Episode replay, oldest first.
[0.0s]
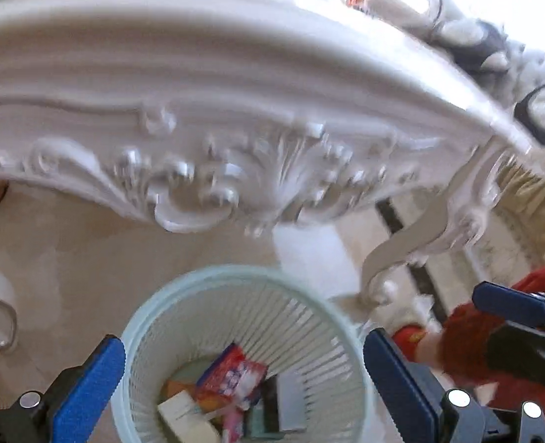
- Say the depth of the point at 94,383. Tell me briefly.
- 73 mm.
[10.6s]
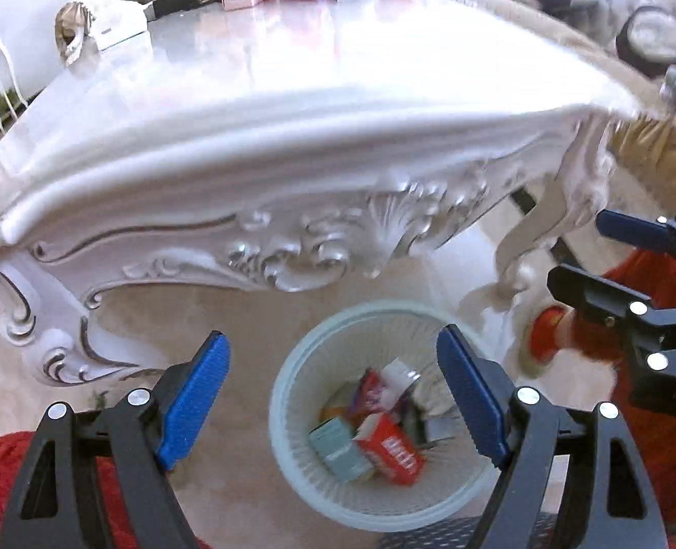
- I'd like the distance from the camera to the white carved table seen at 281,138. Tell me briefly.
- Approximately 135 mm.
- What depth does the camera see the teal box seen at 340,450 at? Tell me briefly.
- 350 mm from the camera.
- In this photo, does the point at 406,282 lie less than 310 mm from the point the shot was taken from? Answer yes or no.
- no
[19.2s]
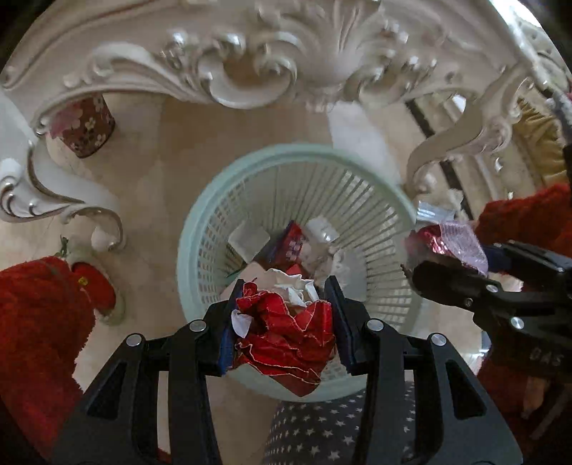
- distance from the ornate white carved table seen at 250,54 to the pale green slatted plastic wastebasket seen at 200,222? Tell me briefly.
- About 143 mm.
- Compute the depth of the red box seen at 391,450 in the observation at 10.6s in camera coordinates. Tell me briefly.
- Depth: 335 mm.
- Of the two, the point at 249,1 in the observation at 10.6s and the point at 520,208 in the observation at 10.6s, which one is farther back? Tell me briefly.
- That's the point at 520,208 in the observation at 10.6s.
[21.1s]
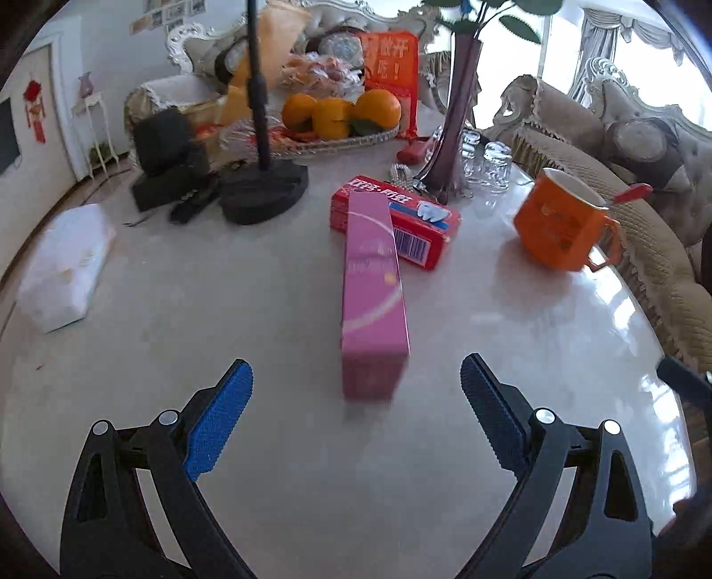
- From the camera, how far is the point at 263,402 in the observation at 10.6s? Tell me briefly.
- Approximately 500 mm.
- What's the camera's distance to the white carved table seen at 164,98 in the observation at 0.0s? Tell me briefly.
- About 163 mm.
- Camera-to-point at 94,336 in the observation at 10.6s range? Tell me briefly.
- That's 266 mm.
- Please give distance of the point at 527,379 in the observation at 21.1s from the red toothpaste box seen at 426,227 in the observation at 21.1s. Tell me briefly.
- Looks like 133 mm.
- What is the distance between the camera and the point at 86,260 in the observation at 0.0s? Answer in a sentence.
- The camera is 478 mm from the point at 86,260 in the observation at 0.0s.
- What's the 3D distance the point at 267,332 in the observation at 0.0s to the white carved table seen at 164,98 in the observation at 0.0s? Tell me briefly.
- About 296 mm, straight-line.
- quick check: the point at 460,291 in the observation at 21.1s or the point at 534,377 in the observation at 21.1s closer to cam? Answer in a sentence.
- The point at 534,377 in the observation at 21.1s is nearer the lens.
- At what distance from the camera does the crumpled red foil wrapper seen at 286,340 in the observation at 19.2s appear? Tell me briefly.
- Roughly 78 mm from the viewpoint.
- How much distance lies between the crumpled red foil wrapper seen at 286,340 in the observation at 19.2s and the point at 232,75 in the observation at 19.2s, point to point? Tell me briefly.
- About 176 mm, straight-line.
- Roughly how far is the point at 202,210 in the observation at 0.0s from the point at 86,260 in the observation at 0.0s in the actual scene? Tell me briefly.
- About 371 mm, straight-line.
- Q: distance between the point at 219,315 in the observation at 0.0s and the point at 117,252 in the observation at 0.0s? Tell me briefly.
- My estimate is 292 mm.
